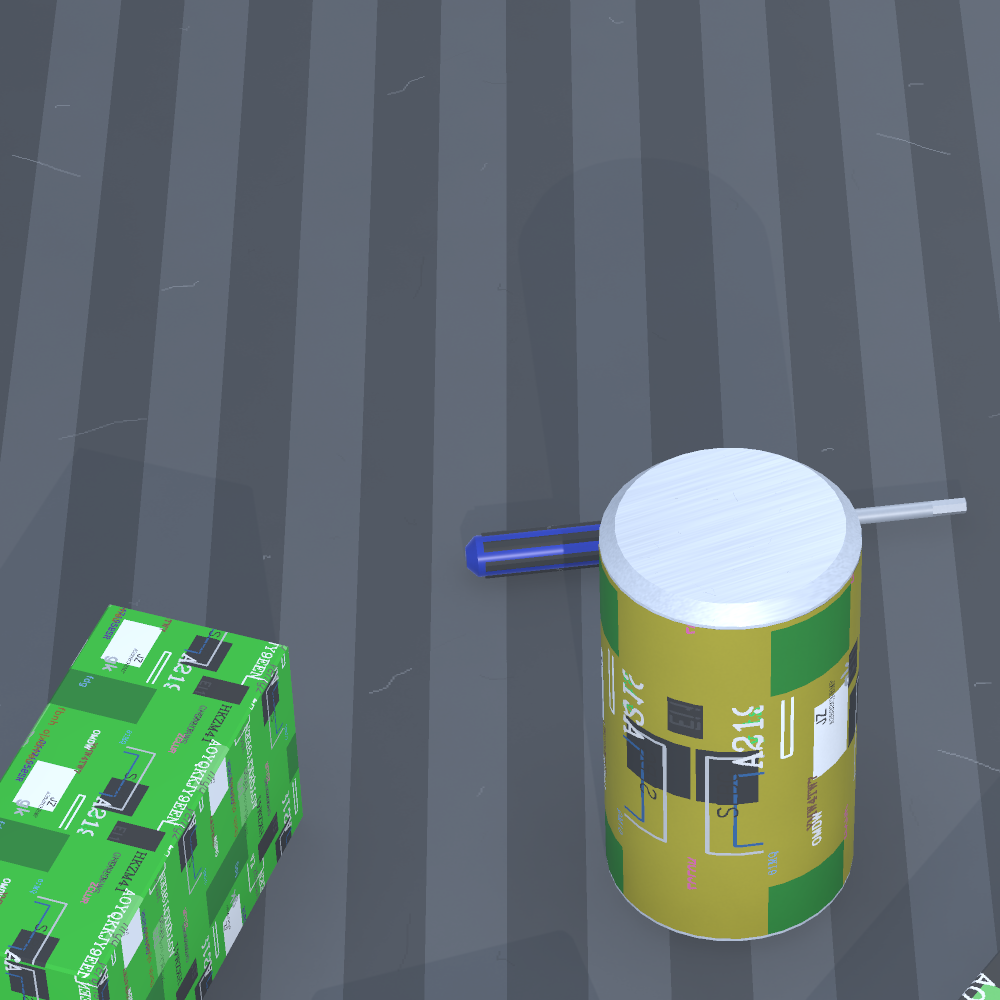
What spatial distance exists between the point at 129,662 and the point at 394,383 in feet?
0.679

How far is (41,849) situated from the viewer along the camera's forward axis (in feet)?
3.755

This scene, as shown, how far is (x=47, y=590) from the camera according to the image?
1.311 metres

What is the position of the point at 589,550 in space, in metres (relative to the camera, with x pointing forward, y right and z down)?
(1.303, 0.026, 0.014)

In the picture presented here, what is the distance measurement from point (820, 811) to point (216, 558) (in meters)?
0.227

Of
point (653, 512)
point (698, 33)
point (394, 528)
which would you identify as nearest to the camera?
point (653, 512)

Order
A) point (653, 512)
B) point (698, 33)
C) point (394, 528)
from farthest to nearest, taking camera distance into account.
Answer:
point (698, 33), point (394, 528), point (653, 512)

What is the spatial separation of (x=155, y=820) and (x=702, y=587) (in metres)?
0.151

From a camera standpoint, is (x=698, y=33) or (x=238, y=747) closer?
(x=238, y=747)

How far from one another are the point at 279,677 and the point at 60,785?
69 mm

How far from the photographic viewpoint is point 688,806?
45.90 inches

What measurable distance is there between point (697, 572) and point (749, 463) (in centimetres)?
4.3

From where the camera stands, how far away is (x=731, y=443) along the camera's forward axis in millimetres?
1349

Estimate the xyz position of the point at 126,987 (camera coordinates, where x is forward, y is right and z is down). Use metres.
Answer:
(1.134, -0.093, 0.121)

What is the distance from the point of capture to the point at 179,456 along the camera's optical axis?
4.437 ft

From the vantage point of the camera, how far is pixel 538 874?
1.222 m

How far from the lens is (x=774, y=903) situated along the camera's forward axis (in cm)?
119.0

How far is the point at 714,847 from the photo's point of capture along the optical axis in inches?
46.20

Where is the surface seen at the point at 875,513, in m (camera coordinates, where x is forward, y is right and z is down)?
(1.312, 0.108, 0.004)

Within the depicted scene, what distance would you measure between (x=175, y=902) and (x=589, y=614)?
191 millimetres

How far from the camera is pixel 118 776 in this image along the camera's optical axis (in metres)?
1.163
